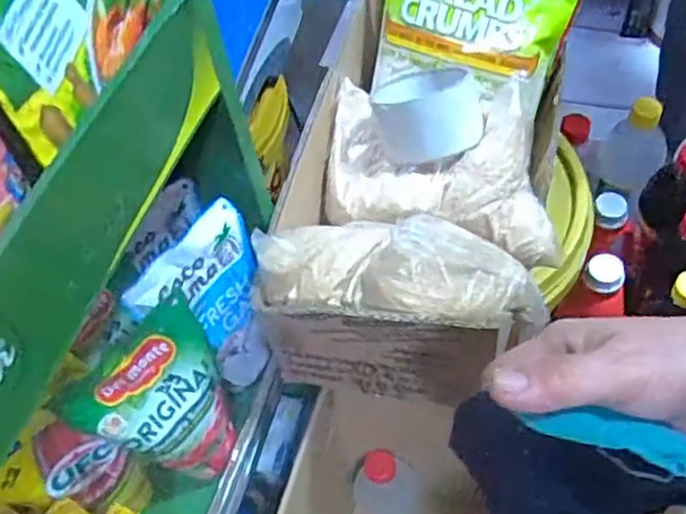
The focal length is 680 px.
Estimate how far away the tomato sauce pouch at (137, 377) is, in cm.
44.7
